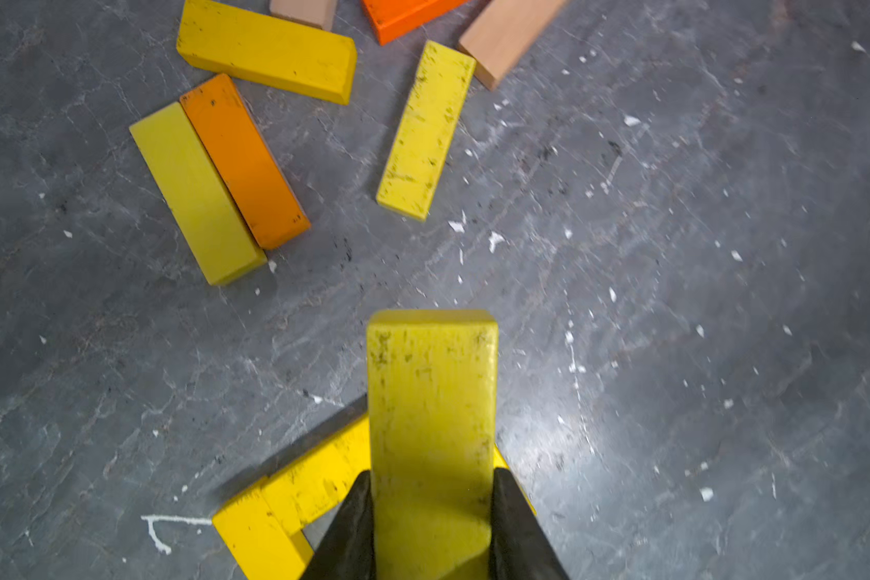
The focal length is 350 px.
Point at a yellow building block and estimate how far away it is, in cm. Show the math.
Pixel: (268, 50)
Endpoints: (180, 27), (354, 72)
Size in the image = sqrt((354 - 180)**2 + (72 - 27)**2) = 180 px
Actual size ~ 9.3 cm
Depth = focal length * actual size / size in the image = 350 * 9.3 / 180 = 18.1 cm
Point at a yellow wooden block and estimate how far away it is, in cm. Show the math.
Pixel: (272, 557)
Endpoints: (238, 564), (286, 533)
Size in the image = sqrt((286 - 238)**2 + (564 - 533)**2) = 57 px
Actual size ~ 3.0 cm
Depth = focal length * actual size / size in the image = 350 * 3.0 / 57 = 18.4 cm
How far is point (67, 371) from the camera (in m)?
0.20
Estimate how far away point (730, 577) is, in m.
0.22
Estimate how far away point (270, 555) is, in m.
0.19
